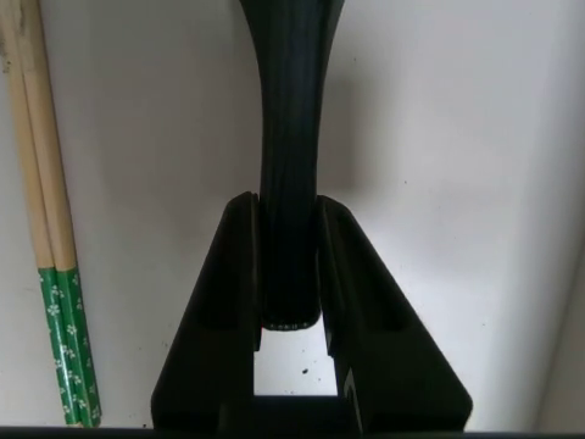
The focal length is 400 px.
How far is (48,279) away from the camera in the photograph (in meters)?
0.152

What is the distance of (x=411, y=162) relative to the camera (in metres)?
0.168

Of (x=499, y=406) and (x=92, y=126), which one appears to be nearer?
(x=92, y=126)

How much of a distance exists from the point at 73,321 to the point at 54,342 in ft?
0.040

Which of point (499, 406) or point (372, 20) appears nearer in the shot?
point (372, 20)

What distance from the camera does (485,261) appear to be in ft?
0.623

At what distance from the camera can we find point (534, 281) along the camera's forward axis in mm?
191

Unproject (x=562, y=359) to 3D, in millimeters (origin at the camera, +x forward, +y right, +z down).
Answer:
(189, 121, 63)

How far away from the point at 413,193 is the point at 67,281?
0.149 meters

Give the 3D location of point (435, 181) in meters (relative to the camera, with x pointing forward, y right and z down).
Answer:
(0.173, 0.060, -0.016)

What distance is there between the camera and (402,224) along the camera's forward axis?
7.03 inches

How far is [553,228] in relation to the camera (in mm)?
183

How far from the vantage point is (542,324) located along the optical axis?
0.643 ft

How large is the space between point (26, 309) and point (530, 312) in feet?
0.766

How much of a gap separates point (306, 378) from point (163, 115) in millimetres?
136

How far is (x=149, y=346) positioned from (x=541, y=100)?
7.83 inches

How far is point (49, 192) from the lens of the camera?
0.476ft

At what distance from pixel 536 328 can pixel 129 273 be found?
19.1 cm

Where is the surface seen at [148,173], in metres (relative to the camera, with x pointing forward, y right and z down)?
(0.155, -0.058, -0.018)

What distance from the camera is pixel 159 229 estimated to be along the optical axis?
0.546 feet

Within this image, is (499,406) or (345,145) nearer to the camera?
(345,145)
